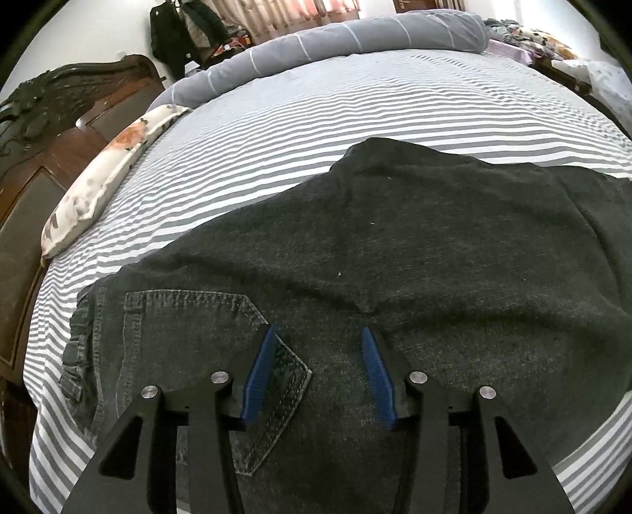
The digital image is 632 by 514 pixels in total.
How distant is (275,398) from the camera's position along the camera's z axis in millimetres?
102

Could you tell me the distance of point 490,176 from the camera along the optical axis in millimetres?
145

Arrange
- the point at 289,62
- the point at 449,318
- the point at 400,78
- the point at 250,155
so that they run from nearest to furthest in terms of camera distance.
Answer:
the point at 449,318 < the point at 250,155 < the point at 400,78 < the point at 289,62

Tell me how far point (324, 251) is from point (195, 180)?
8.68 inches

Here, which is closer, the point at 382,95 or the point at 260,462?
the point at 260,462

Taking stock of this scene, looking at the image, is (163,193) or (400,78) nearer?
(163,193)

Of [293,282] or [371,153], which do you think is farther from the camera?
[371,153]

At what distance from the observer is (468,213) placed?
0.440 feet

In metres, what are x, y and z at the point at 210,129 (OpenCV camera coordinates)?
(-0.210, -0.276, 0.394)

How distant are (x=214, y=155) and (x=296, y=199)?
0.696 ft

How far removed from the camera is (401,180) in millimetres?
159

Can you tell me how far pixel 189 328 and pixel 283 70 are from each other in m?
0.934

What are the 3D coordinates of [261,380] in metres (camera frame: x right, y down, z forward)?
(-0.021, 0.042, 0.083)

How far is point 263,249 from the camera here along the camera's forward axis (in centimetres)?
14.9

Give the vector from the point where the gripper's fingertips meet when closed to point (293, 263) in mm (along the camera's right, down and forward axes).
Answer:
(-13, -38, 9)

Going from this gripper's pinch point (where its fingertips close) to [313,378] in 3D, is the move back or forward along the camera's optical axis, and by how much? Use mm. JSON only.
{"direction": "back", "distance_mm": 26}

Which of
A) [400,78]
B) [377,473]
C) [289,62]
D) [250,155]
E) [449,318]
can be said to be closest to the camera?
[377,473]

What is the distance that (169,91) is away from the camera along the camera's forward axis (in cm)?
71.2

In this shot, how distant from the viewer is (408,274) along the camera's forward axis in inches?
4.79

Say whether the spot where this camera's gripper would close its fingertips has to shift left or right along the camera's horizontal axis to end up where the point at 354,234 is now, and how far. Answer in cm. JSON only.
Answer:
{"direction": "right", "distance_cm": 2.3}

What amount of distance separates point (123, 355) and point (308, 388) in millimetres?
142

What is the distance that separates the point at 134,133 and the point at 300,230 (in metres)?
0.739

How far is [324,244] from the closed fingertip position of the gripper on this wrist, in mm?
51

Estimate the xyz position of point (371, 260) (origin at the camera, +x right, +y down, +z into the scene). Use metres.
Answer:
(0.030, -0.005, 0.132)

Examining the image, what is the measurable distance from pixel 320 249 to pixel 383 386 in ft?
0.286

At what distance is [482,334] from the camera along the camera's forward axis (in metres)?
0.094

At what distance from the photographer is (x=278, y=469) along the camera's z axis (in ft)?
0.268
